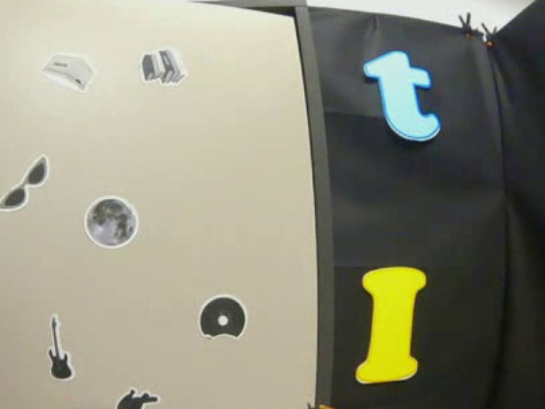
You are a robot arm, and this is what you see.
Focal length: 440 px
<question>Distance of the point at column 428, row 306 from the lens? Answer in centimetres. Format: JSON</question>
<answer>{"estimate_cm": 99.5}</answer>
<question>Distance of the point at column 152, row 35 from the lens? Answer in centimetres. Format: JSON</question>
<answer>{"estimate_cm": 41.7}</answer>
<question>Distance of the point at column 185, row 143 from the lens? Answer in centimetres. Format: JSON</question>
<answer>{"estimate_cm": 40.8}</answer>
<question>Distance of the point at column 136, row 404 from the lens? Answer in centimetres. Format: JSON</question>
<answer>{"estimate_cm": 35.3}</answer>
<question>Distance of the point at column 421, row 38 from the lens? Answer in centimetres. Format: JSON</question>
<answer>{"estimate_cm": 112.4}</answer>
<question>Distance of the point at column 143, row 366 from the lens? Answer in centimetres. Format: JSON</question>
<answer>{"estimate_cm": 36.1}</answer>
